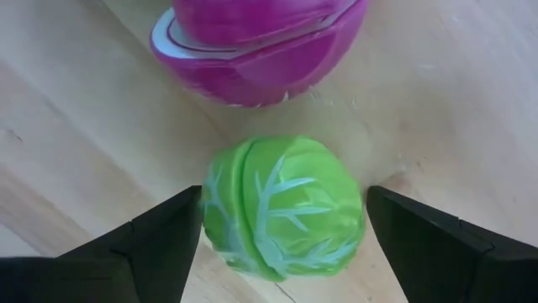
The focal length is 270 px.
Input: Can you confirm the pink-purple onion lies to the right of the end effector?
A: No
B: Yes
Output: A
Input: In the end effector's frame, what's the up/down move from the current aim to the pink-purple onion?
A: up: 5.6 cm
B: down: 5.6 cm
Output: A
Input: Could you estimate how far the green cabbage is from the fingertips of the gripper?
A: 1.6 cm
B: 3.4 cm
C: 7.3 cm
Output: B
